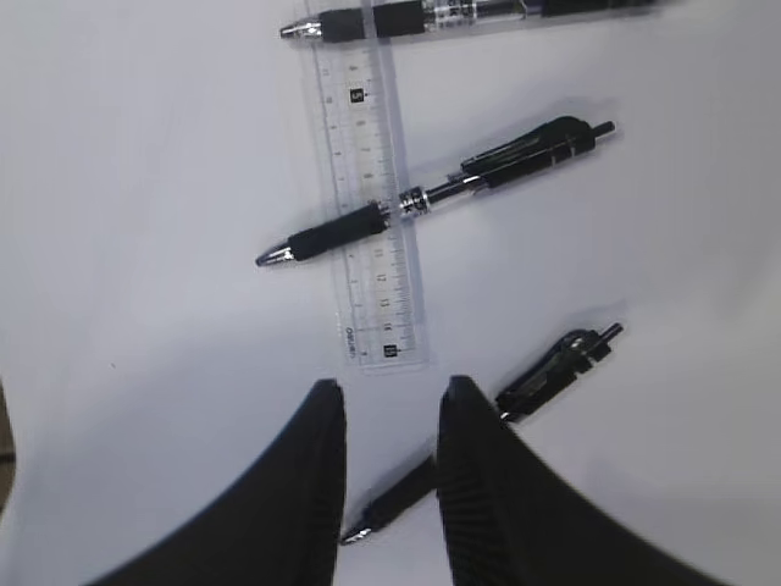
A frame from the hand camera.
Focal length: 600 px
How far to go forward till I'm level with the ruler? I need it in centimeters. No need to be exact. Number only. 14
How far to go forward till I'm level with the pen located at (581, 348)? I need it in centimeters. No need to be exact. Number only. 10
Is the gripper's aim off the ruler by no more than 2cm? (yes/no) No
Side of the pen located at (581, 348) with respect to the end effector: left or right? right
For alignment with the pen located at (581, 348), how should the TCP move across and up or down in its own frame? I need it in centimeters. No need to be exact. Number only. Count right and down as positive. 8, 5
